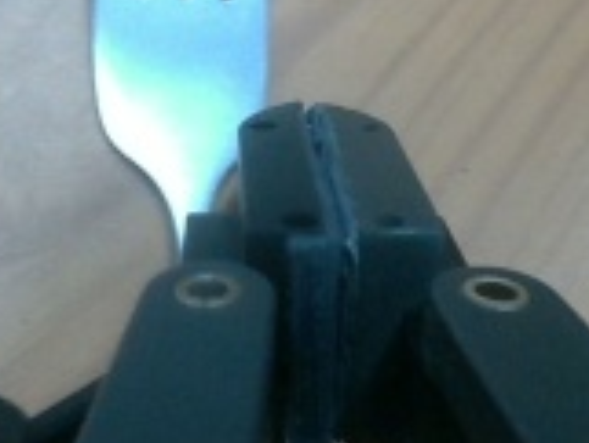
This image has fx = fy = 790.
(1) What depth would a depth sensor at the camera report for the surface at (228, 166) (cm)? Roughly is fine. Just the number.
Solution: 11
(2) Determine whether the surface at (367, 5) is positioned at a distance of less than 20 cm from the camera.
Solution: yes
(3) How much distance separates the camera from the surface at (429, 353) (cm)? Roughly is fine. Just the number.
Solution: 7
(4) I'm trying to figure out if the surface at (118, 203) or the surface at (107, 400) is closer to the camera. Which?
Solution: surface at (107, 400)
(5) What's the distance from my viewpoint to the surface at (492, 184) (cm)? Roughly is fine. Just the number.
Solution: 12
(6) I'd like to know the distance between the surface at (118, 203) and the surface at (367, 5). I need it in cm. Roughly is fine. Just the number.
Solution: 5
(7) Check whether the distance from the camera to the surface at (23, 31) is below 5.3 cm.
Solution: no
